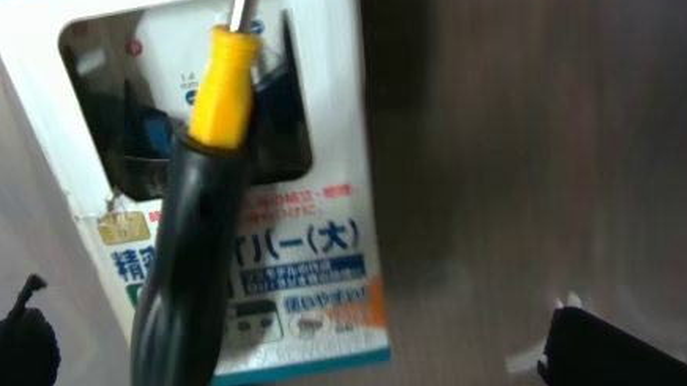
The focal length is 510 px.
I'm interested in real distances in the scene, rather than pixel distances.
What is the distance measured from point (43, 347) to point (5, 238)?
0.11 meters

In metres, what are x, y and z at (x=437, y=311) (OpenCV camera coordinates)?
(0.034, 0.043, 0.195)

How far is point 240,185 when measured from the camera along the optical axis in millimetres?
111

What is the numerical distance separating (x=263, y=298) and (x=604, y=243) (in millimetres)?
120

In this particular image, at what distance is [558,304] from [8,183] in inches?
7.88

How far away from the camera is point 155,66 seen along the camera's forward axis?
0.350ft

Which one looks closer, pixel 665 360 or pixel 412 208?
pixel 665 360

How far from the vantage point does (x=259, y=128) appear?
11.3cm

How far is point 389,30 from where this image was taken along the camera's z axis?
149 mm

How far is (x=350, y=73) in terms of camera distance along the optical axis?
108 millimetres

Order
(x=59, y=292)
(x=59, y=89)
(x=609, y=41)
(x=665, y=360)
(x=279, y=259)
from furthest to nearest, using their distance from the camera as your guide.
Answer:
(x=59, y=292) > (x=609, y=41) > (x=279, y=259) > (x=59, y=89) > (x=665, y=360)

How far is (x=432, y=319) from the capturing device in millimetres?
196

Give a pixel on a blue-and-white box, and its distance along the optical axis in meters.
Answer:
(309, 219), 0.126 meters

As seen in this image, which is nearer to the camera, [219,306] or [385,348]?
[219,306]

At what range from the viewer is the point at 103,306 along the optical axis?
0.625 ft

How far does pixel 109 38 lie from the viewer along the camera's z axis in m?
0.10

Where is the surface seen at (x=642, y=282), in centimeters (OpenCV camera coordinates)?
(10.5, 3.1, 19.2)

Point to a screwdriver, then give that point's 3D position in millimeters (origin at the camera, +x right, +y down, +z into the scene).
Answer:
(194, 244), at (-33, 11, 111)

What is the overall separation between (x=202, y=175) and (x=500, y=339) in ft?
0.47
